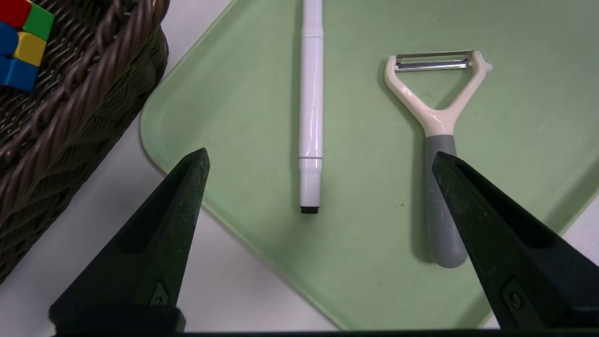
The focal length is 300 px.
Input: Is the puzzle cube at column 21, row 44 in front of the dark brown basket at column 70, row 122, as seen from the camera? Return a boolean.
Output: false
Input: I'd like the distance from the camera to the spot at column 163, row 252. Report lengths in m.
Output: about 0.078 meters
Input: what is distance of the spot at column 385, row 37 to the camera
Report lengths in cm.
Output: about 21.4 centimeters
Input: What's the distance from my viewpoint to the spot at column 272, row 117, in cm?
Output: about 21.5 centimeters
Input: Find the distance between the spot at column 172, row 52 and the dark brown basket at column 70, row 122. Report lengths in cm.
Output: about 12.1 centimeters
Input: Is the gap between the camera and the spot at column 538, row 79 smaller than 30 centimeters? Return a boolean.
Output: true
